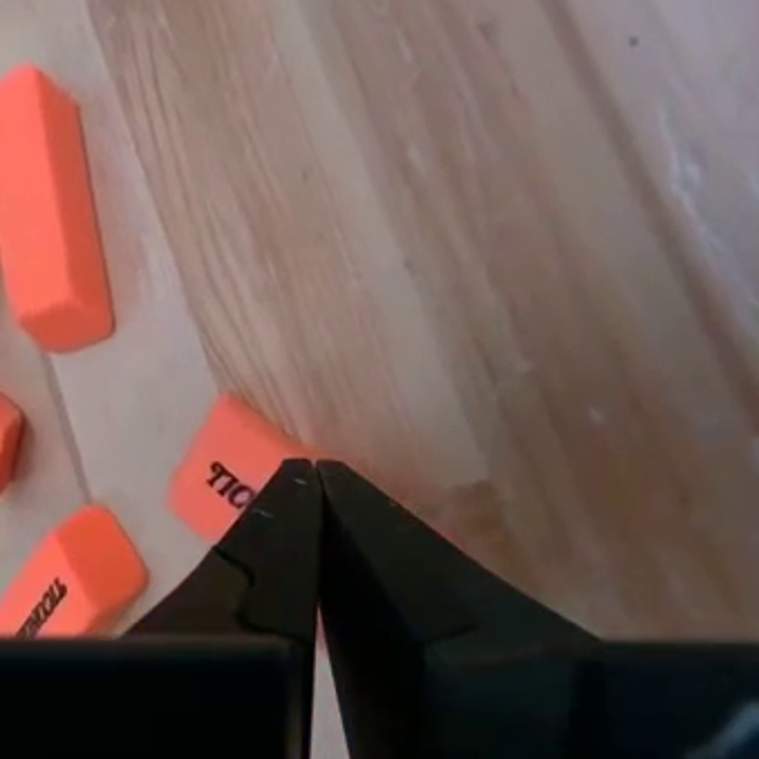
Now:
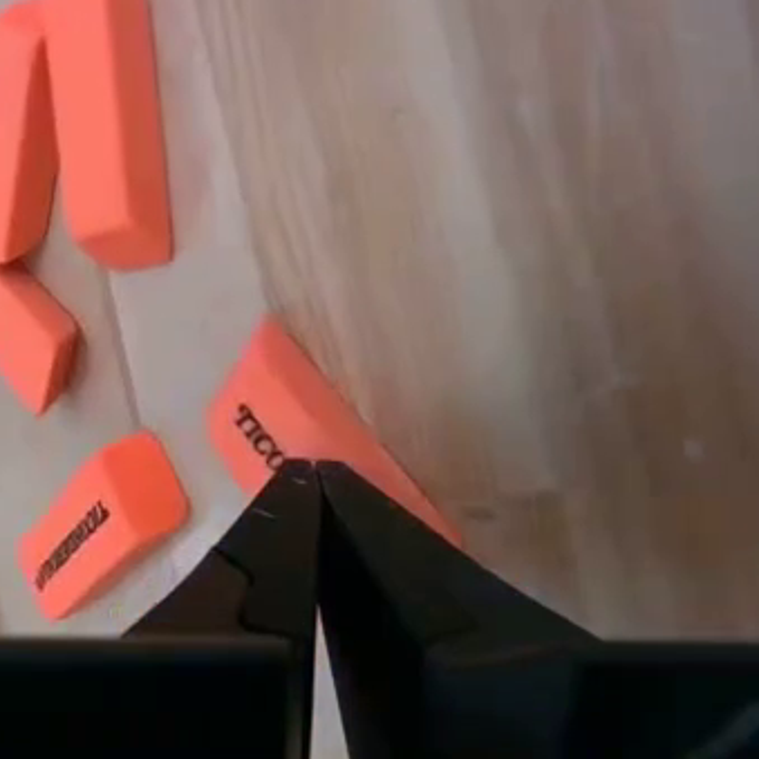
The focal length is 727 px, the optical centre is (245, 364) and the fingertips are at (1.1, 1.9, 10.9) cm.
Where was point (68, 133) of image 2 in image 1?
[7, 229]
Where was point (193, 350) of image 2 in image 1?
[141, 417]
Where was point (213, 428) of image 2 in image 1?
[173, 493]
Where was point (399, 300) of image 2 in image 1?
[330, 336]
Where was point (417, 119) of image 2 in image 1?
[324, 179]
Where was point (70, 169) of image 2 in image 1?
[10, 259]
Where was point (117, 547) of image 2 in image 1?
[76, 623]
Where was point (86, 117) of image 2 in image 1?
[25, 210]
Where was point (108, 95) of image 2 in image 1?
[46, 188]
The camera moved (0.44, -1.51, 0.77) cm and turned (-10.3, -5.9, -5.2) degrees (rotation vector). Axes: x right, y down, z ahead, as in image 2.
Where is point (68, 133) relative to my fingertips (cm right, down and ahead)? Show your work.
Match in image 1: (7, 229)
Lens distortion: small
Without the rotation = (7, 229) rotated by (10.3, 5.9, 5.2) degrees = (97, 75)
Disparity in y = 75 - 133 = -58 px
Pixels from centre = 75 - 364 = -289 px
Depth = (focal length * move down - pixels from centre * move ahead) / disparity = (727 * (-1.51) - (-289) * 0.77) / (-58) = (-1097.77 - (-222.53)) / (-58) = -875.24 / (-58) = 15.1 cm
Right of the camera = (x - centre x) * depth / focal length = (68 - 245) * 15.1 / 727 = -3.7 cm
Down from the camera = (y - centre y) * depth / focal length = (133 - 364) * 15.1 / 727 = -4.8 cm
Offset = (right, down, depth) - fingertips = (-3.7, -4.8, 15.1) - (1.1, 1.9, 10.9) = (-4.8, -6.7, 4.2) cm
Between the fingers? no
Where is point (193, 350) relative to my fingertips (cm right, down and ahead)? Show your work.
Match in image 1: (141, 417)
Lens distortion: small
Without the rotation = (141, 417) rotated by (10.3, 5.9, 5.2) degrees = (218, 280)
Disparity in y = 280 - 350 = -70 px
Pixels from centre = 280 - 364 = -84 px
Depth = (focal length * move down - pixels from centre * move ahead) / disparity = (727 * (-1.51) - (-84) * 0.77) / (-70) = (-1097.77 - (-64.68)) / (-70) = -1033.09 / (-70) = 14.8 cm
Right of the camera = (x - centre x) * depth / focal length = (193 - 245) * 14.8 / 727 = -1.1 cm
Down from the camera = (y - centre y) * depth / focal length = (350 - 364) * 14.8 / 727 = -0.3 cm
Offset = (right, down, depth) - fingertips = (-1.1, -0.3, 14.8) - (1.1, 1.9, 10.9) = (-2.2, -2.2, 3.9) cm
Between the fingers? no
